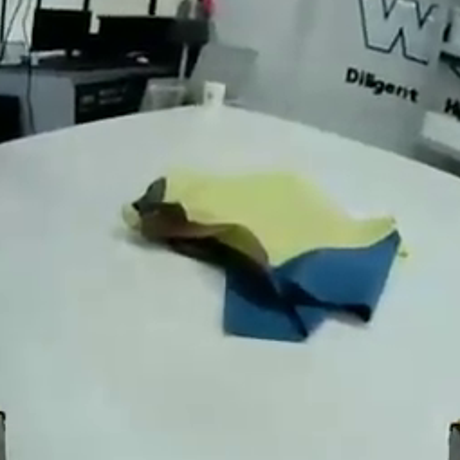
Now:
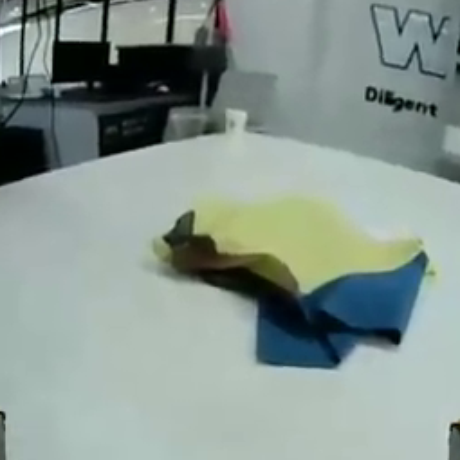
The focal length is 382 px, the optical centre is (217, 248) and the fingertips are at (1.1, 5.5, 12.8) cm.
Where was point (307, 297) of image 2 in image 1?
[276, 269]
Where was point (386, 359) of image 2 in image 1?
[356, 336]
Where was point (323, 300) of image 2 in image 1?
[293, 273]
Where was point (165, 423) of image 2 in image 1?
[130, 395]
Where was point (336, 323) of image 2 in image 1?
[305, 297]
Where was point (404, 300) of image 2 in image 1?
[376, 277]
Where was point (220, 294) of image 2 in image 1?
[189, 263]
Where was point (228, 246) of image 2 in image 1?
[198, 215]
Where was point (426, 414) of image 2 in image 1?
[399, 395]
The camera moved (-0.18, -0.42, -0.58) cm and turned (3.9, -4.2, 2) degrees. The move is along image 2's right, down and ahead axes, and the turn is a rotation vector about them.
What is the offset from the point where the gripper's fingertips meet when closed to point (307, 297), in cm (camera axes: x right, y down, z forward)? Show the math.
In image 1: (276, 269)
Lens distortion: small
Without the rotation = (276, 269) rotated by (-3.9, 4.2, -2) degrees = (307, 293)
Disparity in y = 293 - 297 = -4 px, too small to triangulate
Estimated depth ~ 32.6 cm
Right of the camera ~ 7.8 cm
Down from the camera ~ 4.3 cm
From the fingertips = (right, down, depth) - fingertips = (7.8, 4.3, 32.6) - (1.1, 5.5, 12.8) = (6.7, -1.2, 19.8) cm
If I closed now, would that point be between the fingertips? no
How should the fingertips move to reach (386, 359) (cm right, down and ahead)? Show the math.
In image 1: (356, 336)
Lens distortion: too large to triangulate
Estimated depth ~ 29.0 cm
Right of the camera ~ 14.2 cm
Down from the camera ~ 9.4 cm
From the fingertips = (right, down, depth) - fingertips = (14.2, 9.4, 29.0) - (1.1, 5.5, 12.8) = (13.1, 3.9, 16.2) cm
If I closed now, would that point be between the fingertips? no
